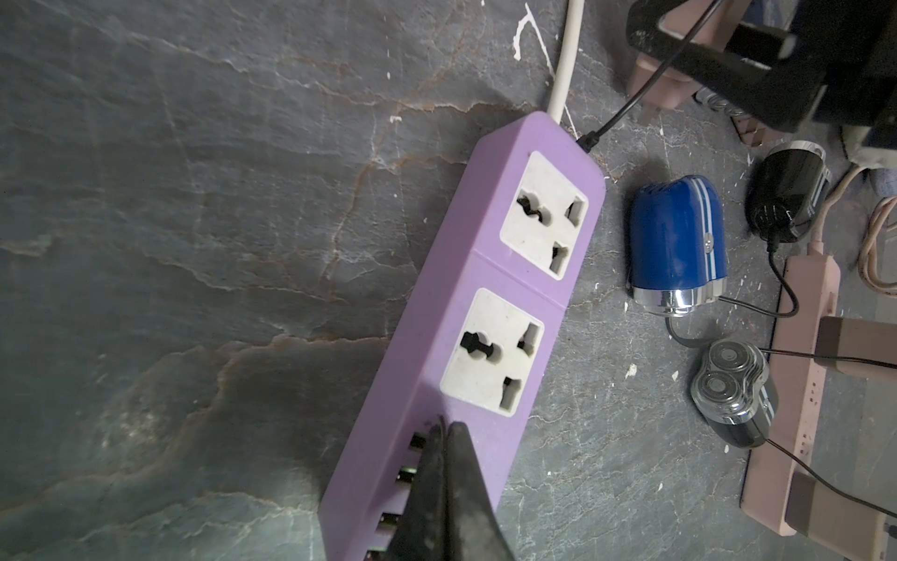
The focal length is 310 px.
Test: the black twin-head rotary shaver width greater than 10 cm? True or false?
False
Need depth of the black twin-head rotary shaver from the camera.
Around 20 cm
